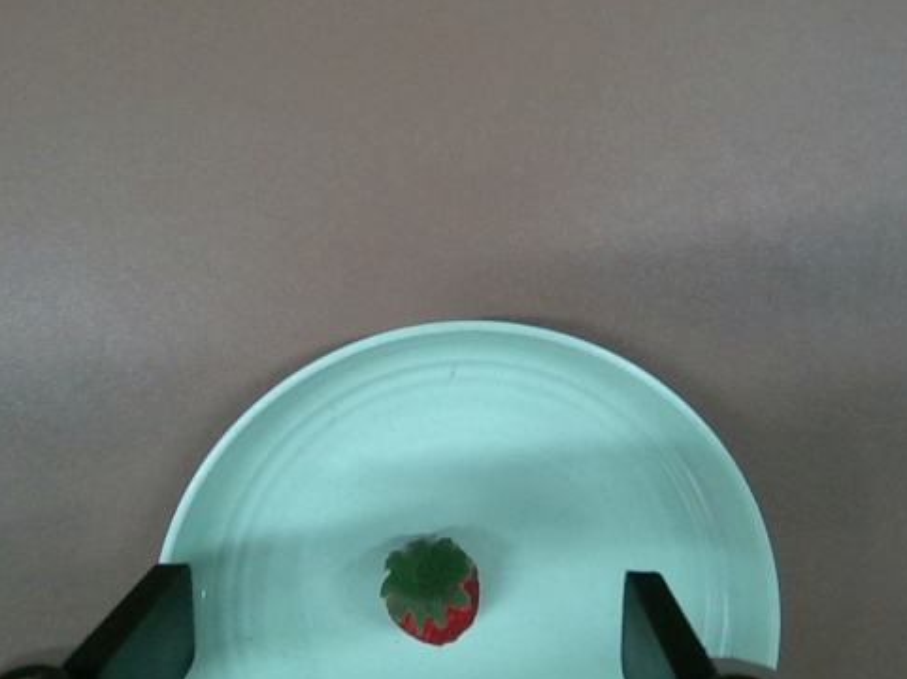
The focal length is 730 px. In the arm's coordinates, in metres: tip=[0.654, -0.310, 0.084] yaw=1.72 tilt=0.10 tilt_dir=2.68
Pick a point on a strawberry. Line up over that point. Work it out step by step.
Strawberry: at (430, 589)
Where the gripper would land: (411, 515)
Error right in the image ≈ 0.006 m
Error up in the image ≈ -0.016 m
Image right, in the arm's axes = (cos(yaw), sin(yaw)) = (cos(1.72), sin(1.72)) = (-0.149, 0.989)
Image up, in the arm's axes = (-sin(yaw), cos(yaw)) = (-0.989, -0.149)
Move = error right × image right + error up × image up = 0.006 × (-0.149, 0.989) + (-0.016) × (-0.989, -0.149) = (0.015, 0.008) m
Target = tip + move = (0.654, -0.310) + (0.015, 0.008) = (0.669, -0.302) m
Distance to move = √(0.015² + 0.008²) = 0.017 m
Already lined up (within 0.02 m)? 0.017 < 0.02, so yes
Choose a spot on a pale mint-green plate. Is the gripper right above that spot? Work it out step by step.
Pale mint-green plate: at (506, 438)
Where the gripper would land: (411, 515)
Error right in the image ≈ 0.032 m
Error up in the image ≈ 0.026 m
Image right, in the arm's axes = (cos(yaw), sin(yaw)) = (cos(1.72), sin(1.72)) = (-0.149, 0.989)
Image up, in the arm's axes = (-sin(yaw), cos(yaw)) = (-0.989, -0.149)
Move = error right × image right + error up × image up = 0.032 × (-0.149, 0.989) + 0.026 × (-0.989, -0.149) = (-0.030, 0.028) m
Target = tip + move = (0.654, -0.310) + (-0.030, 0.028) = (0.624, -0.282) m
Distance to move = √((-0.030)² + 0.028²) = 0.041 m
Lined up (within 0.02 m)? 0.041 ≥ 0.02, so no
